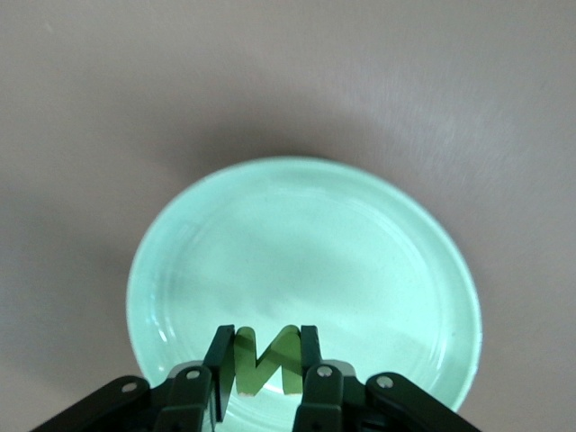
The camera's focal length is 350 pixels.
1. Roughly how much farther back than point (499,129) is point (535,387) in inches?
1.1 inches.
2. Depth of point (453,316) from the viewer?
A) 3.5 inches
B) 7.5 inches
B
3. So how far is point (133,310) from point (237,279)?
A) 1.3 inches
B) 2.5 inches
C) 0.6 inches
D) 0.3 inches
B
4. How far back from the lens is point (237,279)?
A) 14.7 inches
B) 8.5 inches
B
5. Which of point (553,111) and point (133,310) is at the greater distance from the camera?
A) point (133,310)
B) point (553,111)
A
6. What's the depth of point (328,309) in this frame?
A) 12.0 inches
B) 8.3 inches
B
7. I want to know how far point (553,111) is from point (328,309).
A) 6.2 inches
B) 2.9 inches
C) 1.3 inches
A
